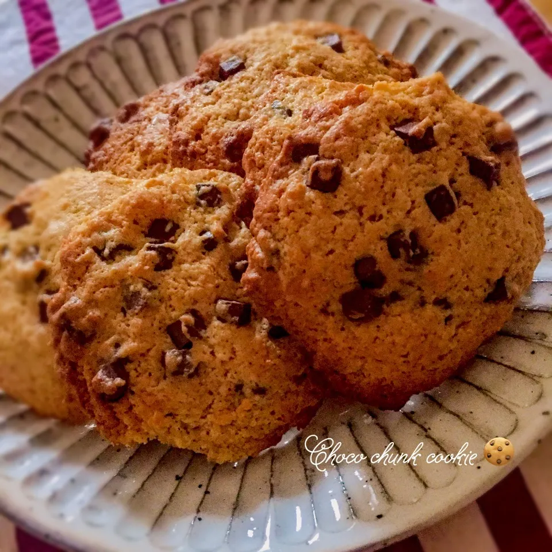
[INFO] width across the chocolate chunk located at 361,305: 0.010 meters.
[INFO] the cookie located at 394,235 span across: 0.079 meters.
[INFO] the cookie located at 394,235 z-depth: 0.204 meters.
